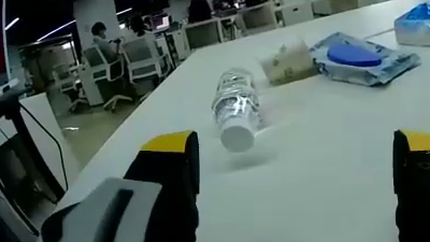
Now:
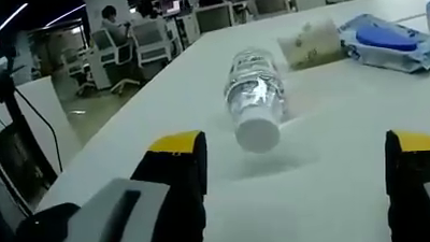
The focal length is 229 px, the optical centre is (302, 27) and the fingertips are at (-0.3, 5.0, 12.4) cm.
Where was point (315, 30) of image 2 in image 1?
[289, 51]
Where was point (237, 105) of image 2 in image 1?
[222, 117]
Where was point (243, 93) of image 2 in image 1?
[226, 107]
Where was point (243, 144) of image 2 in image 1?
[227, 147]
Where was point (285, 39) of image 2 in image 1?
[264, 59]
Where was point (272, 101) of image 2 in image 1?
[249, 113]
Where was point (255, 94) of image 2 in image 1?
[235, 107]
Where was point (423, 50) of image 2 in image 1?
[383, 65]
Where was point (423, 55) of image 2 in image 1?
[381, 70]
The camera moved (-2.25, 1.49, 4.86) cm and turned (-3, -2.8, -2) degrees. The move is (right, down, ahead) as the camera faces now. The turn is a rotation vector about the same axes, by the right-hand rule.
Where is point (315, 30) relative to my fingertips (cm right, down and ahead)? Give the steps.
Same point in image 1: (289, 51)
Lens distortion: small
Corrected for the turn = (289, 51) rotated by (3, 2.8, 2) degrees = (300, 39)
Shift in x = 300 - 315 = -15 px
Pixels from centre = 300 - 302 = -2 px
Depth = (focal length * move right - pixels from centre * move ahead) / shift = (229 * (-2.25) - (-2) * 4.86) / (-15) = (-515.25 - (-9.72)) / (-15) = -505.53 / (-15) = 33.7 cm
Right of the camera = (x - centre x) * depth / focal length = (315 - 302) * 33.7 / 229 = 1.9 cm
Down from the camera = (y - centre y) * depth / focal length = (30 - 27) * 33.7 / 229 = 0.4 cm
From the fingertips = (right, down, depth) - fingertips = (1.9, 0.4, 33.7) - (-0.3, 5.0, 12.4) = (2.2, -4.6, 21.3) cm
Between the fingers? no
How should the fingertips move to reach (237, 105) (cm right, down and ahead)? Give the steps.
Same point in image 1: (222, 117)
Lens distortion: too large to triangulate
Depth by eye ~ 17.0 cm
Right of the camera ~ -5.2 cm
Down from the camera ~ 6.2 cm
From the fingertips = (right, down, depth) - fingertips = (-5.2, 6.2, 17.0) - (-0.3, 5.0, 12.4) = (-4.9, 1.2, 4.6) cm
Between the fingers? no
